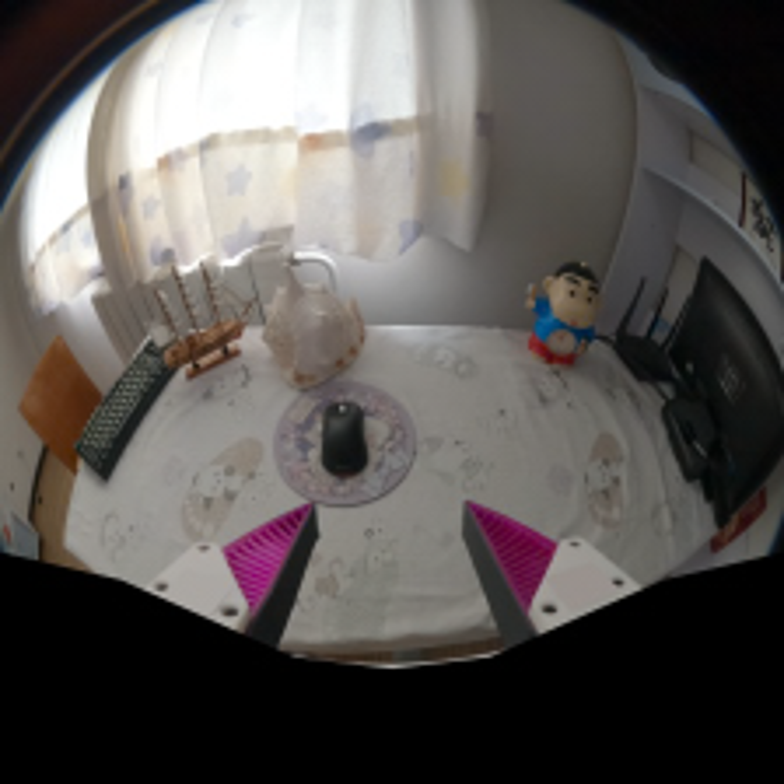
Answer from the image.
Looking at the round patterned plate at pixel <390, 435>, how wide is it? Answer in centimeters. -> Approx. 21.4 cm.
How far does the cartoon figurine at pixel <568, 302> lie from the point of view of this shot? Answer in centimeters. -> Approx. 48.2 cm.
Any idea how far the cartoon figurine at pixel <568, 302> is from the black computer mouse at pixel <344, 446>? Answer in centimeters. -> Approx. 46.5 cm.
